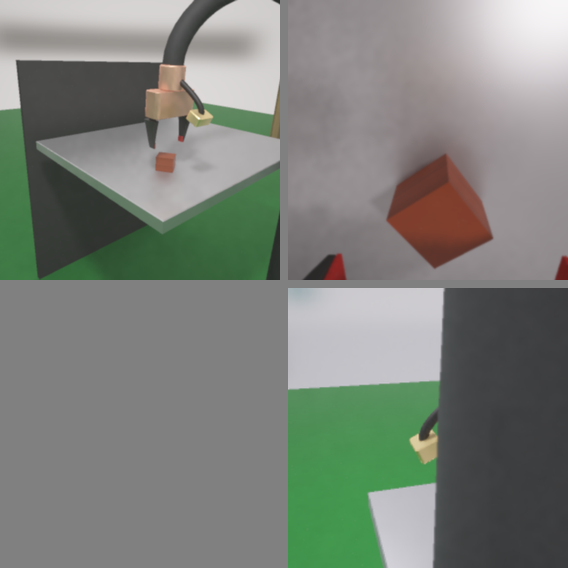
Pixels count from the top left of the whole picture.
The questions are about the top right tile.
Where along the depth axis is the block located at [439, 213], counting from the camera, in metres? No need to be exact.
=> 0.12 metres.
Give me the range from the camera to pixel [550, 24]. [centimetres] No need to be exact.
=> 13 centimetres.
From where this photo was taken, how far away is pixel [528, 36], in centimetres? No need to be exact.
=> 13 centimetres.
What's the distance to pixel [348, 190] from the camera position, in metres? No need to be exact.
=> 0.17 metres.
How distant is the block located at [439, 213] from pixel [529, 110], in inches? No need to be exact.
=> 3 inches.
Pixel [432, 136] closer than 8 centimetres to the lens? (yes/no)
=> No.
